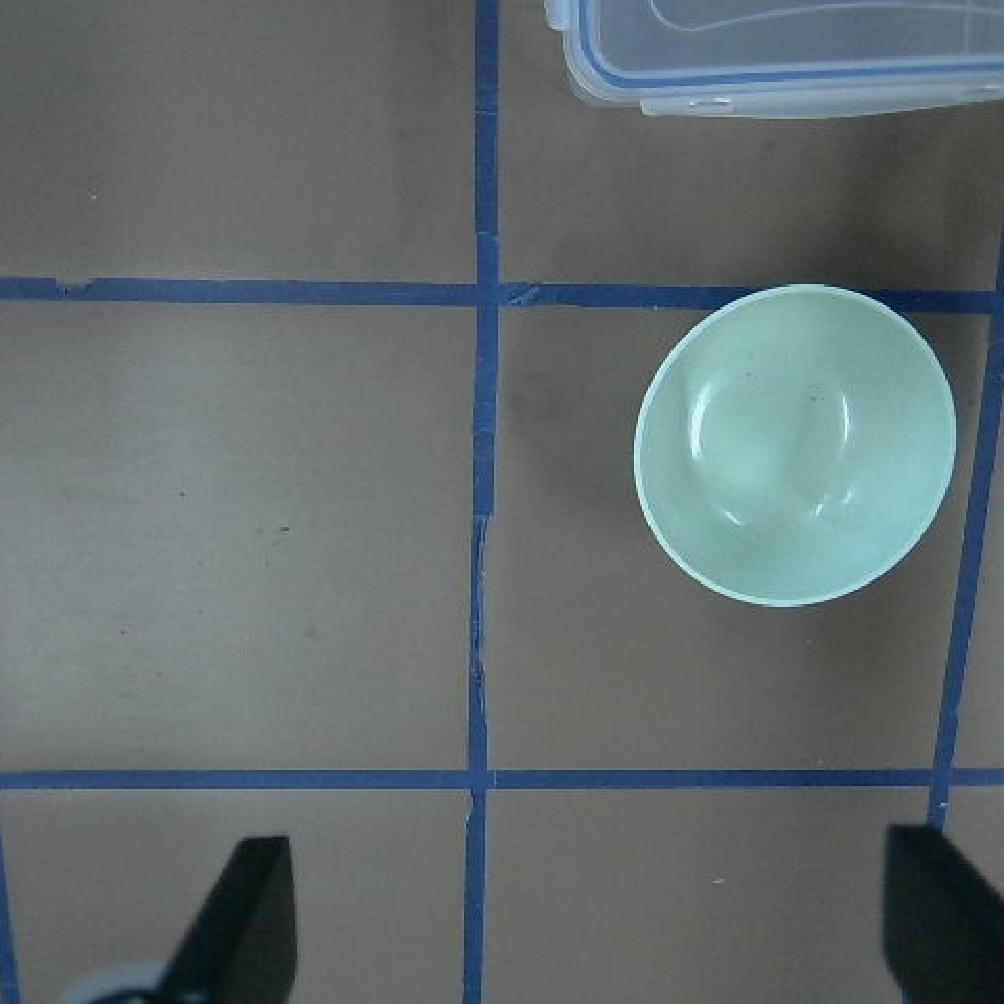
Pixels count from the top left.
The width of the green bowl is 0.133 m.
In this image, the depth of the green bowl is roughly 0.452 m.
